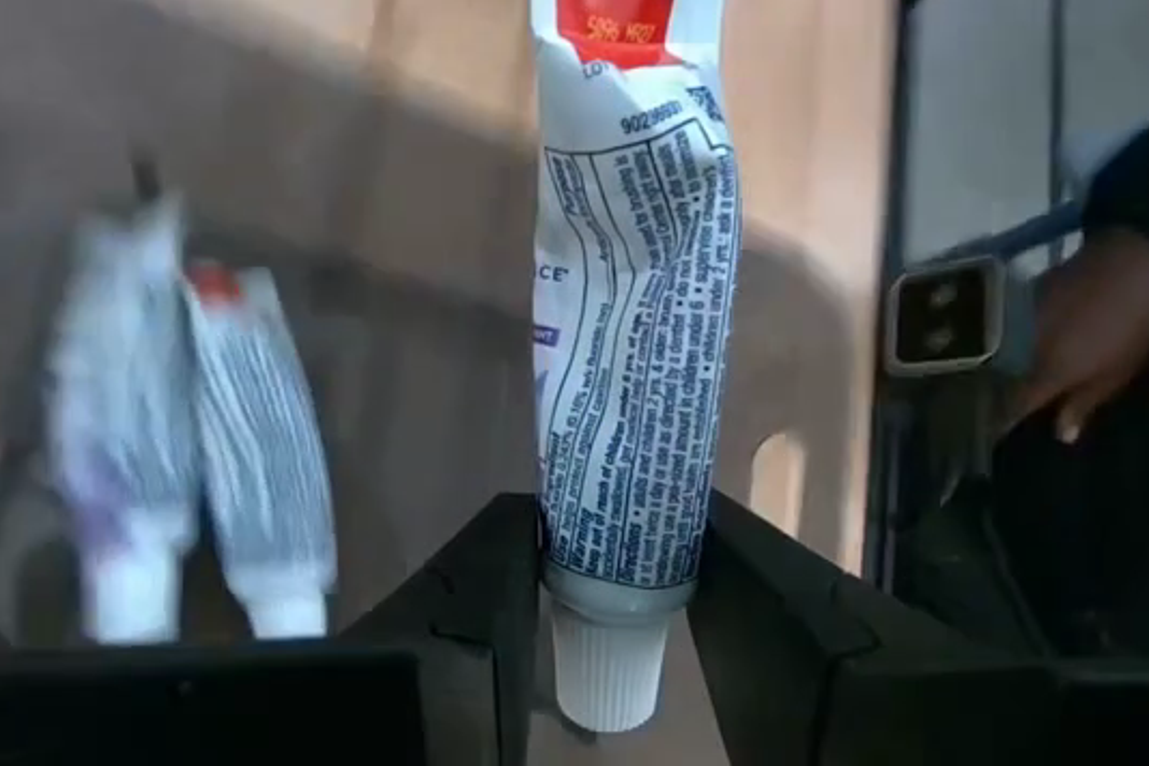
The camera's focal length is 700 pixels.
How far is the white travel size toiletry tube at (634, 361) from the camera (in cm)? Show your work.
True span ≈ 2.4 cm
Edge pixels: (534, 362), (726, 361)
Span in the image = sqrt((726 - 534)^2 + (362 - 361)^2) = 192 px
Depth = focal length * true span / span in the image = 700 * 2.4 / 192 = 8.8 cm
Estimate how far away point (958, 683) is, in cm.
4.3
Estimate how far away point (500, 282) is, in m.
0.229
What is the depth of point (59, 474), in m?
0.149
